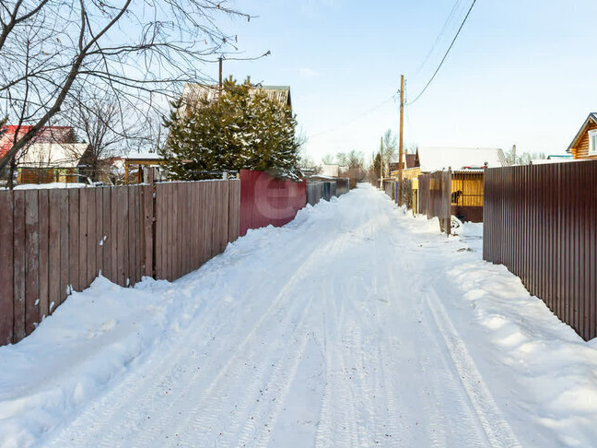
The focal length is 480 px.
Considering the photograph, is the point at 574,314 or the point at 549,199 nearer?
the point at 574,314

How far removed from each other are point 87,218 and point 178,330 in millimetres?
1627

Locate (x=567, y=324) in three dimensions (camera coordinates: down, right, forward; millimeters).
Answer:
(1099, 2966, 4886)

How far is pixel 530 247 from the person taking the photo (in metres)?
6.41

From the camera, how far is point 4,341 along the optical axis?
14.0 ft

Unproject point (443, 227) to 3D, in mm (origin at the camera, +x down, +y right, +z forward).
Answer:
(98, 4541, 14333)

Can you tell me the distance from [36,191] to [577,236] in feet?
17.7

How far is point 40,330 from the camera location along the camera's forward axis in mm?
4640

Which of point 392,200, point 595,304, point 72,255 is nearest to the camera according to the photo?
point 595,304

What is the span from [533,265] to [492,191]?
2.69 m

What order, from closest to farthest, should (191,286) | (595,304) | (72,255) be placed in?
(595,304), (72,255), (191,286)

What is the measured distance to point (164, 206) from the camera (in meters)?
7.69

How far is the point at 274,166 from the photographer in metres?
16.7

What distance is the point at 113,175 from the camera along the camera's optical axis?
60.0 feet

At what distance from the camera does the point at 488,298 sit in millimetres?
6107

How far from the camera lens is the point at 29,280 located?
4.60 metres

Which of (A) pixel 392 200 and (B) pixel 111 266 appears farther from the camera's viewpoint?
(A) pixel 392 200

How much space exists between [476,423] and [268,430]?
1411 mm

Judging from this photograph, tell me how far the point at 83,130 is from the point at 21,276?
3.98 metres

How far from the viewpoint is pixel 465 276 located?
757cm

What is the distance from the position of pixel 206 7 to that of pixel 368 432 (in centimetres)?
428

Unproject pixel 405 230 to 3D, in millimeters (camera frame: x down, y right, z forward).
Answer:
(241, 3815, 16368)

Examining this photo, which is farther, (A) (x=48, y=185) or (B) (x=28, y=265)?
(A) (x=48, y=185)
